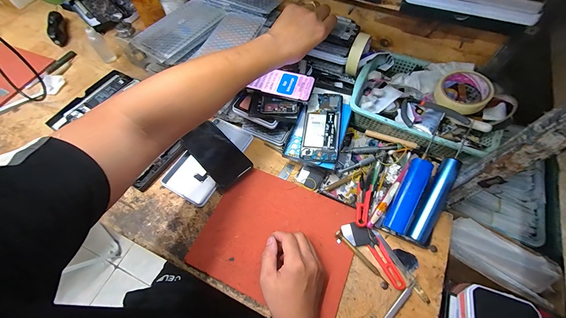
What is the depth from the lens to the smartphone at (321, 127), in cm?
48.7
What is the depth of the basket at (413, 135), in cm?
49.5
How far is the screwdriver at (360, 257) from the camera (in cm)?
40.6
